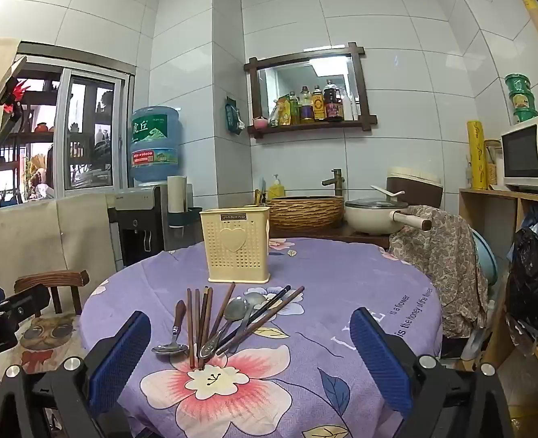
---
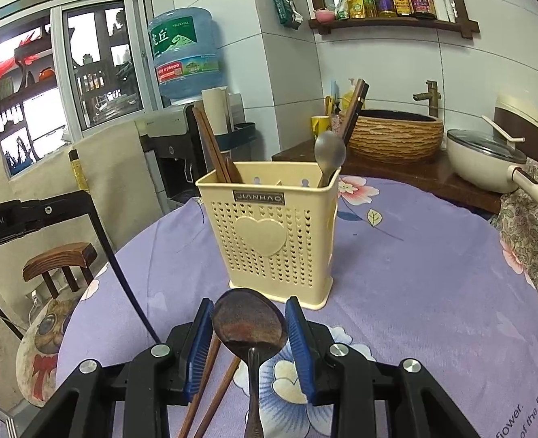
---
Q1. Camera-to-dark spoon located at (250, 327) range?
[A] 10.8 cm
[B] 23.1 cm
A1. [A] 10.8 cm

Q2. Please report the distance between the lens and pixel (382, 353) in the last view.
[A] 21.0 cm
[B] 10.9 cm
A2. [A] 21.0 cm

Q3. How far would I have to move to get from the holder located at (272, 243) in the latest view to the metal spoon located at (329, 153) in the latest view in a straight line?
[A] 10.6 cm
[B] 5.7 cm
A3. [A] 10.6 cm

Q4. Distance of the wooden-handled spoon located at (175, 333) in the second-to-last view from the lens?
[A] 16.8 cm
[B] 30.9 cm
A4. [B] 30.9 cm

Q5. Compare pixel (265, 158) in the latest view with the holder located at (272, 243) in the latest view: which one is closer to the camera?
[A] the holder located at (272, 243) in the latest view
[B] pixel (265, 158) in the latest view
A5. [A] the holder located at (272, 243) in the latest view

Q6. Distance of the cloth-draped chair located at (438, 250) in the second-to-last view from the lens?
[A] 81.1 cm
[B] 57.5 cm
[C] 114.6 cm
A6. [A] 81.1 cm

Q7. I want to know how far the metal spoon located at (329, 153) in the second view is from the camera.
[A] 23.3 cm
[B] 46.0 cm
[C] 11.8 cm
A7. [A] 23.3 cm

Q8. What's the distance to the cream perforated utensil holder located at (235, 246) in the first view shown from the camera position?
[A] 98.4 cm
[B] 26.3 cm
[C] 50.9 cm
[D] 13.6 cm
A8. [C] 50.9 cm

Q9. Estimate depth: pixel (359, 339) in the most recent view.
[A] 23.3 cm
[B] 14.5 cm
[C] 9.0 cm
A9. [A] 23.3 cm

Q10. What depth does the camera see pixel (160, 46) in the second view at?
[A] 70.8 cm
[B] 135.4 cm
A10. [A] 70.8 cm

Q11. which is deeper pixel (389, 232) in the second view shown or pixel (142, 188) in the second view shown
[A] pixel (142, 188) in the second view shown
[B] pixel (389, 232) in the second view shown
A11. [A] pixel (142, 188) in the second view shown

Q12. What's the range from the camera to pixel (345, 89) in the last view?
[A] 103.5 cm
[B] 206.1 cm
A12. [A] 103.5 cm

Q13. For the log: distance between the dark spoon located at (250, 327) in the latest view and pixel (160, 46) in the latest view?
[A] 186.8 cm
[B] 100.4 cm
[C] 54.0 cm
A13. [B] 100.4 cm

